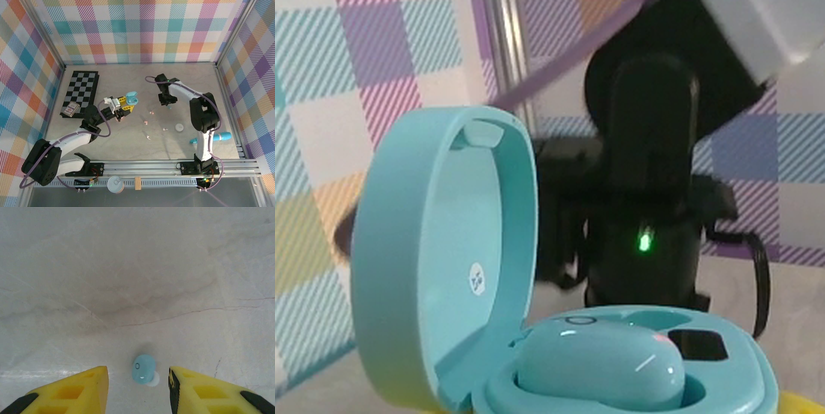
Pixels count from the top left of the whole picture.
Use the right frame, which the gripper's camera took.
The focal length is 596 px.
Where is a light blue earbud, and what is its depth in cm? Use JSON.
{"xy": [600, 367], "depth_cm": 6.7}
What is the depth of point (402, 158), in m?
0.06
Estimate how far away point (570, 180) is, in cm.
26.2
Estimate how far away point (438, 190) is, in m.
0.08
